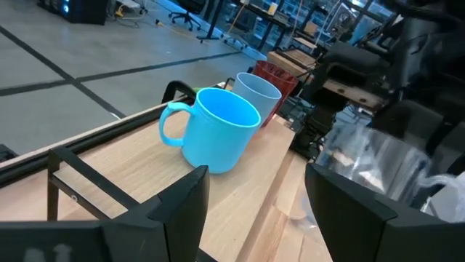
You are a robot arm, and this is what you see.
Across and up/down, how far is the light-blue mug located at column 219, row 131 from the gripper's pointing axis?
Left by 2.9 centimetres, then down by 3.5 centimetres.
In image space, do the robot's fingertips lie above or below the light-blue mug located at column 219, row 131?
Below.
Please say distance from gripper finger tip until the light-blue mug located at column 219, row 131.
16.6 centimetres.
